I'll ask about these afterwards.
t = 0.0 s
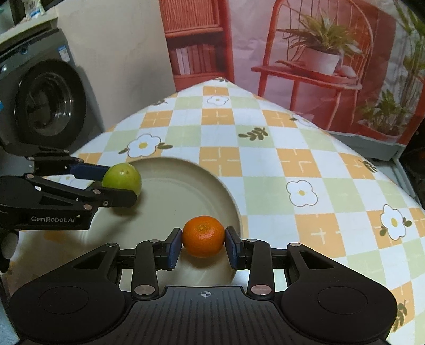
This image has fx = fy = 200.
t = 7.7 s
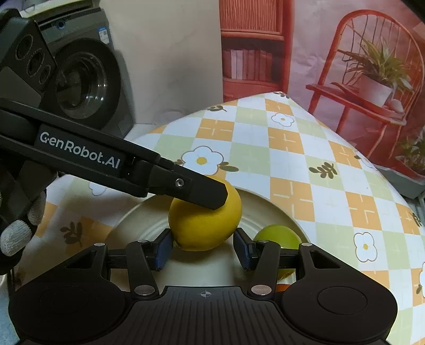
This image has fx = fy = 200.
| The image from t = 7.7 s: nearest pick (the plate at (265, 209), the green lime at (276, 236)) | The green lime |
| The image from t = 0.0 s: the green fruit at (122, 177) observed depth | 189 mm |
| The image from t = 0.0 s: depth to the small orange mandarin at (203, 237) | 134 mm |
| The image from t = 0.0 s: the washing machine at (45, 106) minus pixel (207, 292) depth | 703 mm |
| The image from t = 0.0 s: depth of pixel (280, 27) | 433 mm |
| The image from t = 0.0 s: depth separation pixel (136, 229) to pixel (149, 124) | 130 mm |
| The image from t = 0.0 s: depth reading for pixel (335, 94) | 575 mm |
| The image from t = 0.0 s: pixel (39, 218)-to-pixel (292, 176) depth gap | 141 mm |
